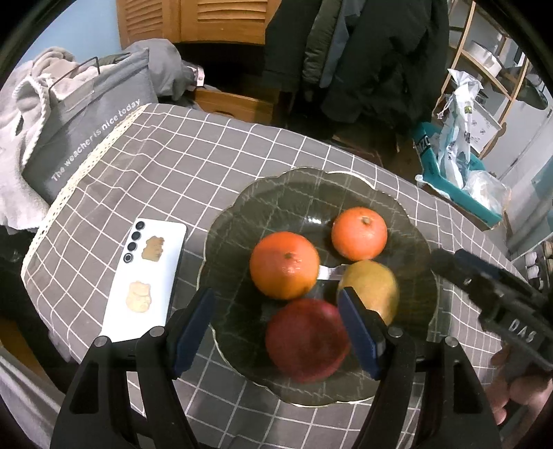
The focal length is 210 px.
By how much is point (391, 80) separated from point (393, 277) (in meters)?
0.537

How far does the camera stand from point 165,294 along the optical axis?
18.7cm

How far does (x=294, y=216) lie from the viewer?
26.3cm

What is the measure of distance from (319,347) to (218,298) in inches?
4.26

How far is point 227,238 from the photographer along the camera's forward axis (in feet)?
0.745

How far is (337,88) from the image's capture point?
38.3 cm

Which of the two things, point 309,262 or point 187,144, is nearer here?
point 309,262

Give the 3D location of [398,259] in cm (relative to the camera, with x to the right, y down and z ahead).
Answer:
(14.9, 3.2, 22.4)

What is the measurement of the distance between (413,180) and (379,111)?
8.55 inches

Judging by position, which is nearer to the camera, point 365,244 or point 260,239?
point 365,244

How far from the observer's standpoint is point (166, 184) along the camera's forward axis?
10.13 inches

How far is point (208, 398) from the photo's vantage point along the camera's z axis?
0.144 metres

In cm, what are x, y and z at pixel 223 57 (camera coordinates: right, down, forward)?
(-20.4, -69.2, 59.9)

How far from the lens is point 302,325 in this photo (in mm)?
140

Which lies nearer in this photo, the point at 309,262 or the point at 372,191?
the point at 309,262

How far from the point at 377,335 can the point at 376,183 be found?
0.264 m

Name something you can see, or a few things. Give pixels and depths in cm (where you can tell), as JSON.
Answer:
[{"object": "red apple", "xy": [306, 340], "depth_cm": 13.4}, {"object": "yellow-green mango", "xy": [374, 284], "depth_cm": 16.8}, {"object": "dark glass plate", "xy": [304, 193]}, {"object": "white phone", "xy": [145, 280], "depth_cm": 18.8}, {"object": "grey bag", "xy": [86, 127]}]

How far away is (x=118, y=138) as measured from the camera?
0.868 feet
